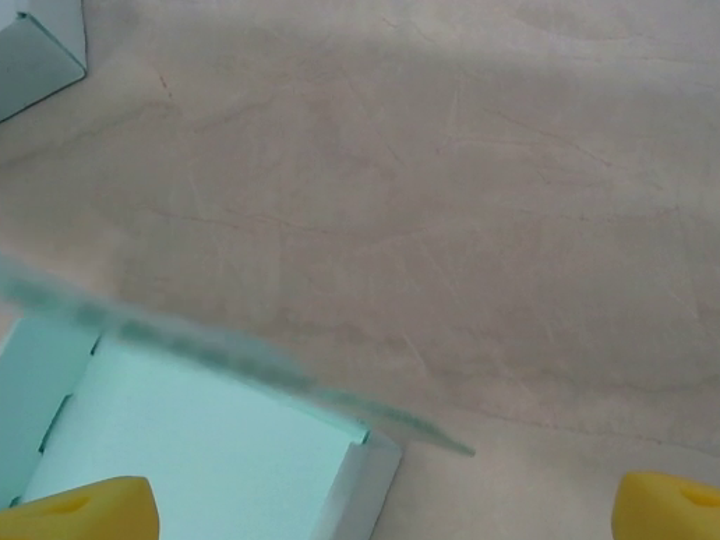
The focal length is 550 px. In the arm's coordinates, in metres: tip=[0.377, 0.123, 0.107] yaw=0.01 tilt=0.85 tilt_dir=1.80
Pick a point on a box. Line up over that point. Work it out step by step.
Box: pixel (10, 41)
Spot straight below the gripper: (456, 504)
Offset right in the image: about -0.207 m
Offset up in the image: about 0.222 m
Image right, in the arm's axes = (cos(yaw), sin(yaw)) = (cos(0.01), sin(0.01)) = (1.000, 0.010)
Image up, in the arm's axes = (-sin(yaw), cos(yaw)) = (-0.010, 1.000)
Move = offset right * image right + offset up * image up = -0.207 * (1.000, 0.010) + 0.222 * (-0.010, 1.000) = (-0.209, 0.220) m
Target = tip + move = (0.377, 0.123) + (-0.209, 0.220) = (0.168, 0.343) m
Distance to move = sqrt((-0.209)^2 + 0.220^2) = 0.303 m
Lined up already (within 0.02 m)? 0.303 >= 0.02, so no
